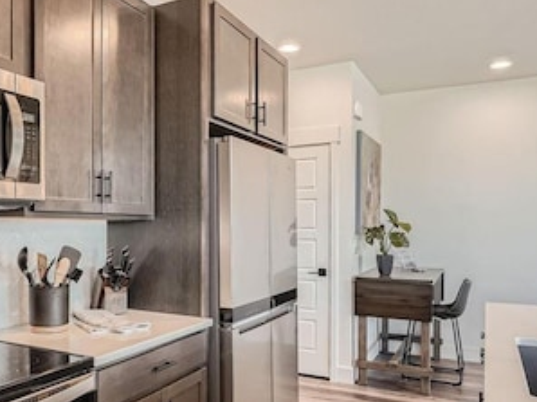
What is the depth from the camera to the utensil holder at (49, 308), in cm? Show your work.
Edges: (49, 284), (49, 328)
Real size across the line of sight ≈ 18.1 cm
Apparent size = 328 − 284 = 44 px
Focal length ≈ 510 px
Depth = focal length × real size / apparent size = 510 × 18.1 / 44 = 209.8 cm
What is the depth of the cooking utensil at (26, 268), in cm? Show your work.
Edges: (23, 246), (30, 286)
Real size across the line of sight ≈ 16.5 cm
Apparent size = √((30 − 23)² + (286 − 246)²) = 41 px
Depth = focal length × real size / apparent size = 510 × 16.5 / 41 = 205.2 cm
